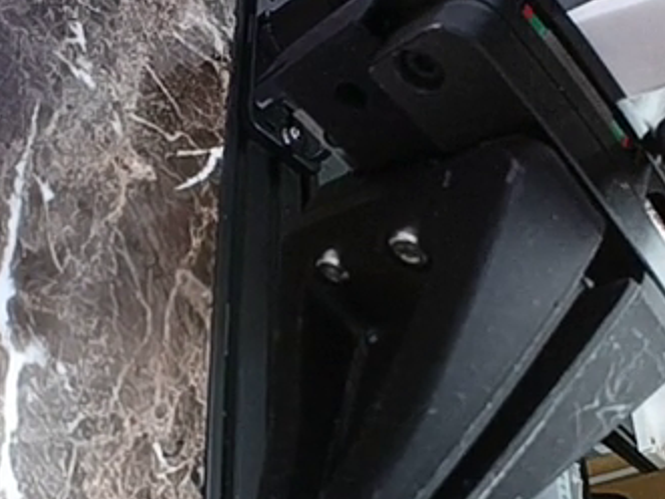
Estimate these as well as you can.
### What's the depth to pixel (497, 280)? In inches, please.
3.6 in.

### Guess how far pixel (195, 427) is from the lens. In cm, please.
29.8 cm.

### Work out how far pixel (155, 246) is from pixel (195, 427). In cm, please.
8.8 cm.

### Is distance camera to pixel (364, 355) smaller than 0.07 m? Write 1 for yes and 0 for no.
0

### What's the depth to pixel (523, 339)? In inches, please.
3.7 in.

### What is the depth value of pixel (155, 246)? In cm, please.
32.3 cm.

